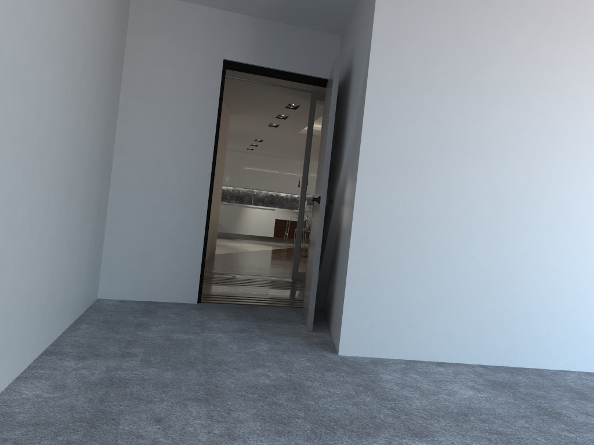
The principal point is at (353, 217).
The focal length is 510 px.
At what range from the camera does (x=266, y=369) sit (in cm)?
269

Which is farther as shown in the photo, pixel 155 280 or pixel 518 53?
pixel 155 280

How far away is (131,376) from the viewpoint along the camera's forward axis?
2.37m

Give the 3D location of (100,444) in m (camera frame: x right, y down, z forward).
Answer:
(-0.84, 0.76, 1.70)

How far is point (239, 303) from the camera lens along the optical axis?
4.55m

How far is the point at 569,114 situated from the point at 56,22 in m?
2.95

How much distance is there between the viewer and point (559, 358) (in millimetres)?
3359

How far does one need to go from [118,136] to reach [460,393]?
10.7 ft

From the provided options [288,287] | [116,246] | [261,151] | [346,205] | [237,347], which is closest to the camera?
[237,347]

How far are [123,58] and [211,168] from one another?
43.2 inches

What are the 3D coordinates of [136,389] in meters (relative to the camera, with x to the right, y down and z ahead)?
(-0.95, 0.75, 2.23)

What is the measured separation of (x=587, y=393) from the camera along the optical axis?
9.51 ft

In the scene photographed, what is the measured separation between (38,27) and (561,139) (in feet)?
9.65

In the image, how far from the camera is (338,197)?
12.9 ft

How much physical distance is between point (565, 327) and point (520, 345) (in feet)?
1.09

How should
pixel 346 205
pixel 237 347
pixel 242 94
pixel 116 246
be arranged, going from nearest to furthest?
1. pixel 237 347
2. pixel 346 205
3. pixel 116 246
4. pixel 242 94

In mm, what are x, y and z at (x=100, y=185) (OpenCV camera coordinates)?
(-1823, -234, 3684)

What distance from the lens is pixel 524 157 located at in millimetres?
3316

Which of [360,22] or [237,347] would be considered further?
[360,22]

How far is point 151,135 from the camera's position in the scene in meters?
4.18

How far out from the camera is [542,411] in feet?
8.22

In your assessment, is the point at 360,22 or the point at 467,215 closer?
the point at 467,215

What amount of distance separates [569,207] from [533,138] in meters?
0.52
